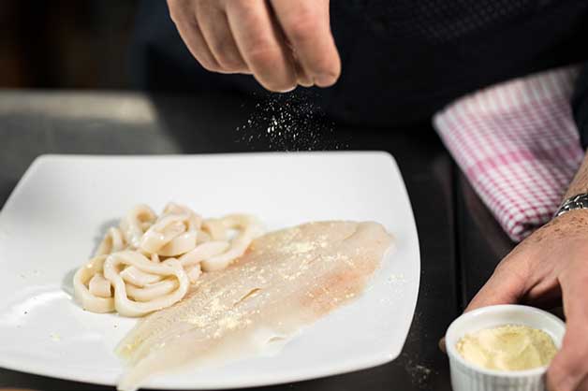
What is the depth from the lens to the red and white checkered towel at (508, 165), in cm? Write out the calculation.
Edge pixels: (450, 154), (578, 71)
Actual size parallel to the image plane ≈ 12.2 cm
Size in pixels = √((578 − 450)² + (154 − 71)²) = 153 px
Focal length ≈ 1470 px
Depth = focal length × actual size ÷ size in pixels = 1470 × 12.2 ÷ 153 = 117.2 cm
